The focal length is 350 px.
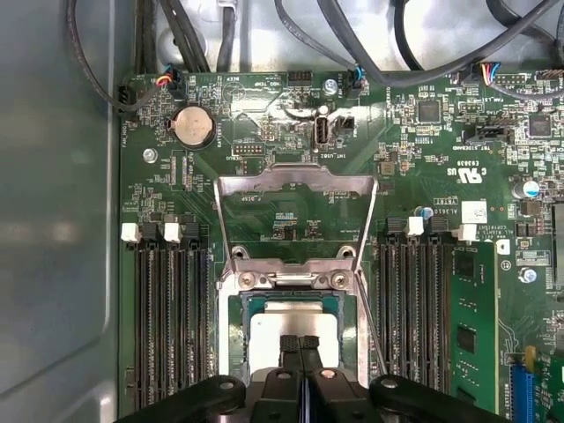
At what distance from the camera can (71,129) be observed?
0.147 metres

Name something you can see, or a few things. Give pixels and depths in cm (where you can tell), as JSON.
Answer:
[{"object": "cpu cover", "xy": [295, 177]}, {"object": "green memory module", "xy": [471, 325], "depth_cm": 15.6}]

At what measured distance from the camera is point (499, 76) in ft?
0.599

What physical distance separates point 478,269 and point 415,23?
0.462 ft

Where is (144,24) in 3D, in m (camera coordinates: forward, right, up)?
(0.200, -0.078, 0.110)

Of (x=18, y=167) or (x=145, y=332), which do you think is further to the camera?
(x=145, y=332)

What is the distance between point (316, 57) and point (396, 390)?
17.0 cm

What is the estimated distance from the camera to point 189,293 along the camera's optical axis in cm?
17.9

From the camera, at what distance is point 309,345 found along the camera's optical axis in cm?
14.5

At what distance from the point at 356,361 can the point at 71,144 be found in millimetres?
167

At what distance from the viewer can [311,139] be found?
0.598 feet

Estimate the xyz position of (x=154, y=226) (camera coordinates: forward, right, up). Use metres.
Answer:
(0.163, -0.059, -0.005)

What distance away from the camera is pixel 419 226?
0.531 ft

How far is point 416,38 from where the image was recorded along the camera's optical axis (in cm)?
19.7

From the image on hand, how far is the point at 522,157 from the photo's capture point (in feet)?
0.593

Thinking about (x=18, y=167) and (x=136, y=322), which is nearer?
(x=18, y=167)

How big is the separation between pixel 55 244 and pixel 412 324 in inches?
6.54

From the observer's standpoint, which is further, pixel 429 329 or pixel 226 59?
pixel 226 59
